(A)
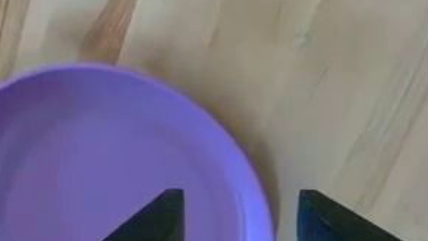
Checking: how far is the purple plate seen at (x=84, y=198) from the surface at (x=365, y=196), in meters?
0.163 m.

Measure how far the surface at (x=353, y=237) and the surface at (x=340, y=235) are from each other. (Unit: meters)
0.002 m.

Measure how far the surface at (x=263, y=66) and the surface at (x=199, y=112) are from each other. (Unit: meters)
0.042 m.

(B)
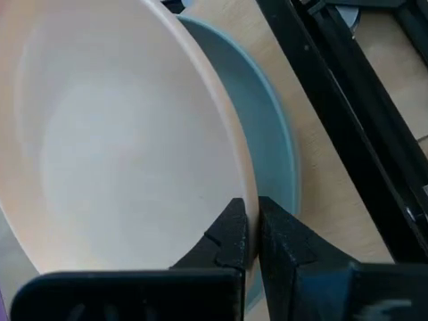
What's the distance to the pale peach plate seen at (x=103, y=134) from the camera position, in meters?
0.152 m.

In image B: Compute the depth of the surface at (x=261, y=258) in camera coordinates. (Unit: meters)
0.089 m.

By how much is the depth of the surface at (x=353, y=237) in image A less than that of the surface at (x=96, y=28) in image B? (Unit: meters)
0.050 m.

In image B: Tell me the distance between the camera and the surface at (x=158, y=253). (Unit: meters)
0.144 m.

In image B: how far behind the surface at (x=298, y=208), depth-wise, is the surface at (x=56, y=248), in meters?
0.027 m.

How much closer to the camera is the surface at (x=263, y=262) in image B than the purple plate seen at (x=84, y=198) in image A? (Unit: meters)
0.197 m.

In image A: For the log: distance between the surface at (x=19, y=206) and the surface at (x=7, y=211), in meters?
0.009 m.

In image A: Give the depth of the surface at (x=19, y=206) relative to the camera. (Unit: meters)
0.291 m.

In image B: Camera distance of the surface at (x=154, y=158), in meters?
0.136 m.

